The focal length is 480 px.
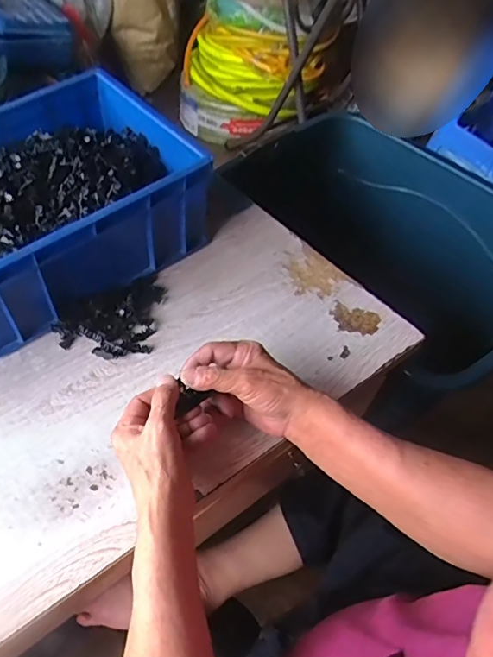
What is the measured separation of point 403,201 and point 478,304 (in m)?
0.236

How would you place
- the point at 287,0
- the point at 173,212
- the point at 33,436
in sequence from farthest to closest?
1. the point at 287,0
2. the point at 173,212
3. the point at 33,436

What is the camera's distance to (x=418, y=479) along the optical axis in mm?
421

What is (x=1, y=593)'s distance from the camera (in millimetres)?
385

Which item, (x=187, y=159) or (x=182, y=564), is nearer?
(x=182, y=564)

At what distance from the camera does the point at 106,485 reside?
461 millimetres

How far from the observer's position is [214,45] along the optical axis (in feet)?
7.649

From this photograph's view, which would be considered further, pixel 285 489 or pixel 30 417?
pixel 285 489

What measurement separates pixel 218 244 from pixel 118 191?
0.166 metres

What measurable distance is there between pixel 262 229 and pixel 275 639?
1.745ft

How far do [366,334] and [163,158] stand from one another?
1.138ft

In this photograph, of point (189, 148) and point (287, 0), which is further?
point (287, 0)

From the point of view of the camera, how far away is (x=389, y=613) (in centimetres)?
37.3

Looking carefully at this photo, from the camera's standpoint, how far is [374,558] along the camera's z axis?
1.862 ft

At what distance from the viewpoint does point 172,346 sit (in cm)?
57.9

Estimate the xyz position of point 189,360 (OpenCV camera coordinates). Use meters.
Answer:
(-0.058, 0.034, 0.475)

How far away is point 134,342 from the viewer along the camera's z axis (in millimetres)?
574

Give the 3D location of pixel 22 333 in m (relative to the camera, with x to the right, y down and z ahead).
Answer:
(-0.270, 0.008, 0.557)

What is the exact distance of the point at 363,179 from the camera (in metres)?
1.026

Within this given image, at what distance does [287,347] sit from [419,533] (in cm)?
24.8

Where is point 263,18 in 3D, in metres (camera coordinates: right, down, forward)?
(0.045, -1.209, 2.217)

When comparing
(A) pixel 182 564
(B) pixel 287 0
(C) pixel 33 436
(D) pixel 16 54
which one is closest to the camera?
(A) pixel 182 564

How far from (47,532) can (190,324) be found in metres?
0.299
